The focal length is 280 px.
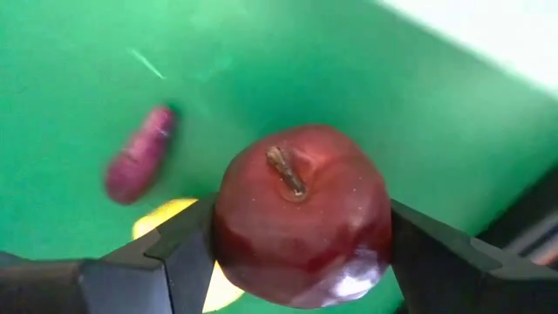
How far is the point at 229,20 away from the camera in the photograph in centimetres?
11.9

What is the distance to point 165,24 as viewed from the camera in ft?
0.40

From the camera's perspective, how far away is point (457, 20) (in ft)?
0.37

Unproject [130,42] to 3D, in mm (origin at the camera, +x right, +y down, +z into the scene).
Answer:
(-68, -53, 127)

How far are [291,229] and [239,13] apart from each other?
0.299 feet

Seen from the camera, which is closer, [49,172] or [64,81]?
[64,81]

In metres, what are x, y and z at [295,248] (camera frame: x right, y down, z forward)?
(0.004, 0.026, 0.081)

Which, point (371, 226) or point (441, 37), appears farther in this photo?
point (441, 37)

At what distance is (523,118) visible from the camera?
0.423 feet

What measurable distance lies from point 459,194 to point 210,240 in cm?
13.7

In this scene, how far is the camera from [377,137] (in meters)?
0.14

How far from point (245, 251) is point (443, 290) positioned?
54 millimetres

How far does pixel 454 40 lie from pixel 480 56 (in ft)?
0.04

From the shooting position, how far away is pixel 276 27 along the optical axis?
0.12 metres

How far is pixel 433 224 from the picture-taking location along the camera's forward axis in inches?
3.20

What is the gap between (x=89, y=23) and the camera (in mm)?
124

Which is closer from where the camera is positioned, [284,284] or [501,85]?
[284,284]
